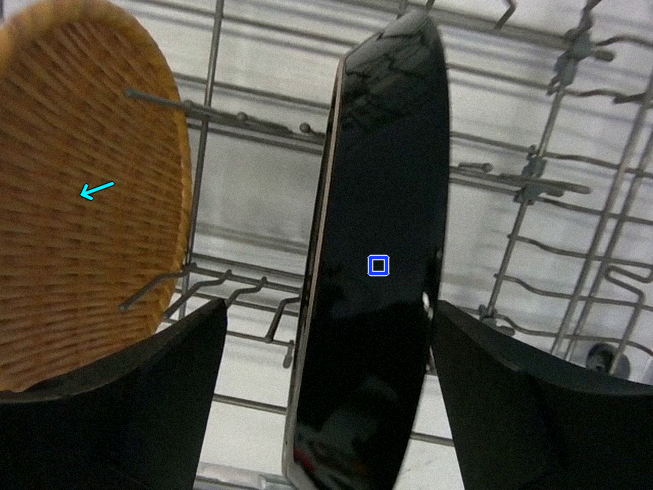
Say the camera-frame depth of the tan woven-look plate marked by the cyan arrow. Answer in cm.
Approx. 17.2 centimetres.
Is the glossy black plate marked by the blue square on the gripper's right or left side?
Right.
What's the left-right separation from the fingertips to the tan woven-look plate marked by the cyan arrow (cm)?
Left 10.6 centimetres.
